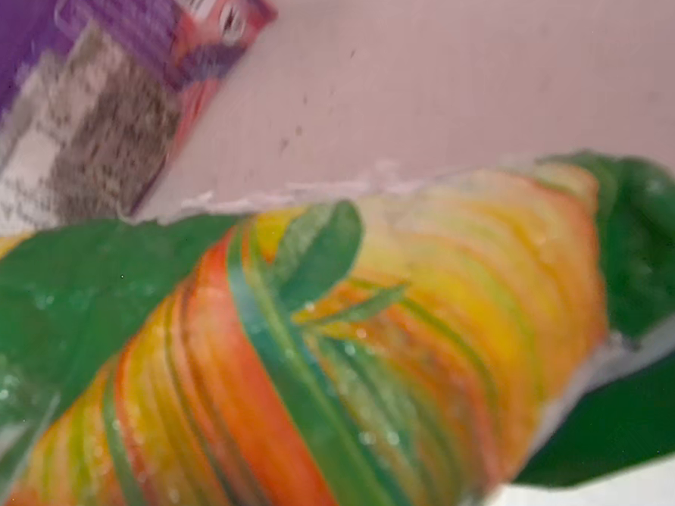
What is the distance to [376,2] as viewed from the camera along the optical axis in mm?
174

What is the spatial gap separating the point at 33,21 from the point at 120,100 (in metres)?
0.030

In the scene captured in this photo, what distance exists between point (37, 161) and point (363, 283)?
104 mm

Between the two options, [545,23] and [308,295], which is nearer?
[308,295]

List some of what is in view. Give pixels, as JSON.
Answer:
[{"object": "green pouch", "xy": [214, 391]}]

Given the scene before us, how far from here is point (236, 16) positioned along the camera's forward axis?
0.152m

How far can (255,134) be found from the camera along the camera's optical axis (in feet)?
0.554

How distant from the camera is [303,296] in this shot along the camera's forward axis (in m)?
0.057

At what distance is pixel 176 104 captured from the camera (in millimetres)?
146

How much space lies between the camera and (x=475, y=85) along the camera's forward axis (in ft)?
0.599

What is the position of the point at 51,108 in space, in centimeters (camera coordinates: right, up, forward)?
(-7.4, 3.6, 11.7)

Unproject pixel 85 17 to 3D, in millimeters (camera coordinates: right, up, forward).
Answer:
(-64, 58, 117)

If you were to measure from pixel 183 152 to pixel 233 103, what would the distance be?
0.023m

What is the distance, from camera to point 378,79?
0.176 metres

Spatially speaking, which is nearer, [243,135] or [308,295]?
[308,295]

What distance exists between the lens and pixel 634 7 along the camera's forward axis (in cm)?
19.2
